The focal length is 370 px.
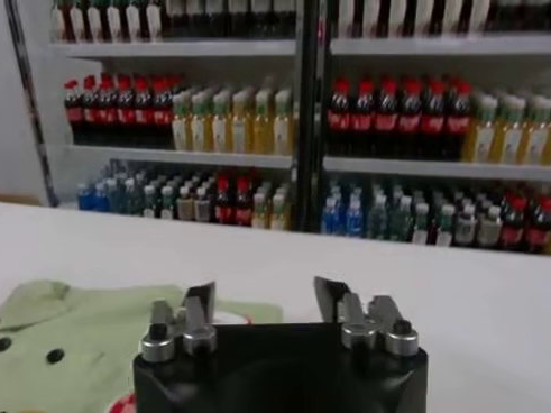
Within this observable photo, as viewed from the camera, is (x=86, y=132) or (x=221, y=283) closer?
(x=221, y=283)

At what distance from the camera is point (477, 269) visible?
1.593ft

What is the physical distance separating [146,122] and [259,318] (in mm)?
1105

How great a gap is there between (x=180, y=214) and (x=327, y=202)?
1.803ft

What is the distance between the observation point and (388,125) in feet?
3.897

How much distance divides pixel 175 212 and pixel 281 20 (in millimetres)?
771

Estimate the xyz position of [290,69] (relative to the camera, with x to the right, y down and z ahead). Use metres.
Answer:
(0.054, -0.532, 1.451)

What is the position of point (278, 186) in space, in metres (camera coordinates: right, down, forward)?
(0.010, -0.075, 1.446)

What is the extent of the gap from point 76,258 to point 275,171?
1061 mm

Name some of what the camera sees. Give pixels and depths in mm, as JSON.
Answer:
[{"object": "shirt", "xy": [30, 341], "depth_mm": 347}]

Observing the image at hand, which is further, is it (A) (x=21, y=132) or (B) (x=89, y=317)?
(A) (x=21, y=132)

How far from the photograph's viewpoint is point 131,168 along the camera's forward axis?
1597 mm

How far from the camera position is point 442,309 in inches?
16.24

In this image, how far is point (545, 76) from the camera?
1366 millimetres

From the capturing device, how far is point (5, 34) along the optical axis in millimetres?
1911

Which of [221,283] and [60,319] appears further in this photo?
[221,283]

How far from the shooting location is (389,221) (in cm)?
127.8

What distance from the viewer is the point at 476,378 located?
327mm
